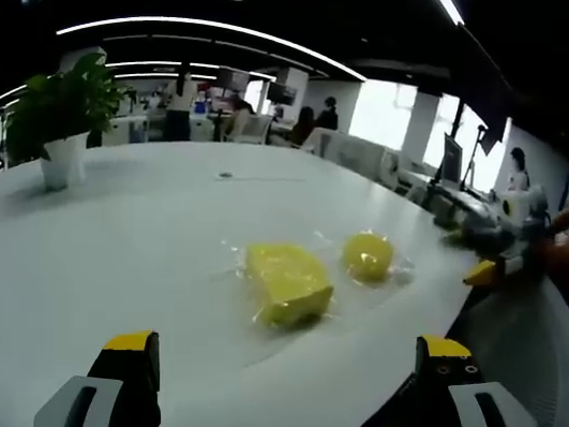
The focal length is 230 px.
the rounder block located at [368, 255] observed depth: 29.8 cm.
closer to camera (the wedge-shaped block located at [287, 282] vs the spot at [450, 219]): The wedge-shaped block located at [287, 282].
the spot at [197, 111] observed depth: 467.6 cm.
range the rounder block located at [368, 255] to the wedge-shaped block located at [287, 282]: 14.4 cm.
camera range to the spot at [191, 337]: 17.0 cm.
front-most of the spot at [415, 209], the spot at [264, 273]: The spot at [264, 273].
